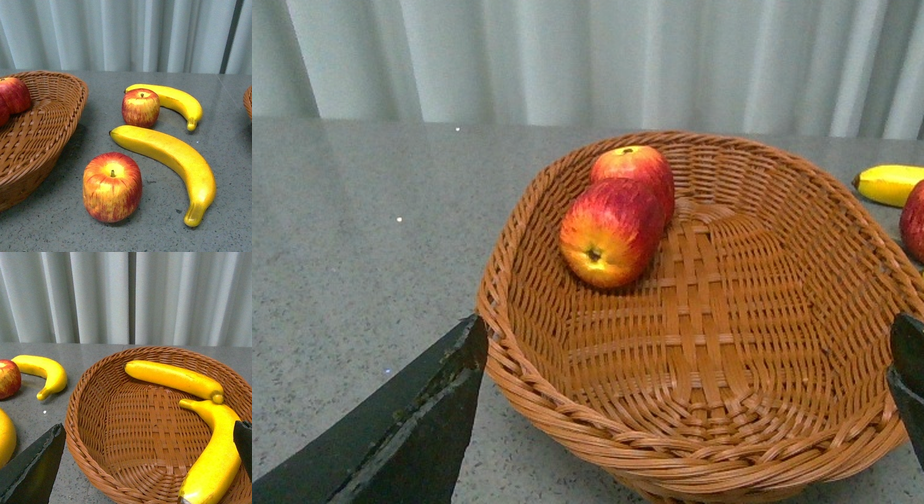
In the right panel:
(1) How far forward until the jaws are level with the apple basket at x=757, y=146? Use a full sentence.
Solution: In the gripper's forward direction, the gap from the tips to the apple basket at x=757, y=146 measures 32.2 cm.
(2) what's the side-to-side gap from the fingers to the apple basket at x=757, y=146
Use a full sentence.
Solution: The left/right gap between the gripper fingers and the apple basket at x=757, y=146 measures 9.8 cm right.
